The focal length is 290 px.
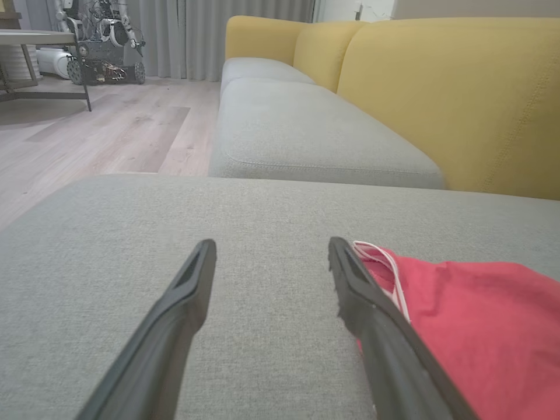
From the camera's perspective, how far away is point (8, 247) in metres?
0.270

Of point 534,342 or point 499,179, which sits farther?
point 499,179

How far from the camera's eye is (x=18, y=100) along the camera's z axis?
1.952 m

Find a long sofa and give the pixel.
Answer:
[270,65]

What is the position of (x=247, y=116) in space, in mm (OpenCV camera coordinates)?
(-92, -265, 815)

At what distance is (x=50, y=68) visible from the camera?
2.707 meters

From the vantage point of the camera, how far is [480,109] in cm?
66.9

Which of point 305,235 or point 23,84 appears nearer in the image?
point 305,235

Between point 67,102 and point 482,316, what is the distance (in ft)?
8.719

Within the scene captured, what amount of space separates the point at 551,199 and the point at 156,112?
7.156 ft

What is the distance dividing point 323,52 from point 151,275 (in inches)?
75.11

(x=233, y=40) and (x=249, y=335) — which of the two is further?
(x=233, y=40)

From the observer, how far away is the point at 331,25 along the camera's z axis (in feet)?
5.982

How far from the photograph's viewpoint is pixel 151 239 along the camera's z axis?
0.953ft

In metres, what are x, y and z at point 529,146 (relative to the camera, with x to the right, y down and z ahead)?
(0.529, -0.136, 0.608)

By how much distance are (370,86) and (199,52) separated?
9.302 ft

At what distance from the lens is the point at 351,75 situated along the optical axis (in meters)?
1.384

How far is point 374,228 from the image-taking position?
1.118ft
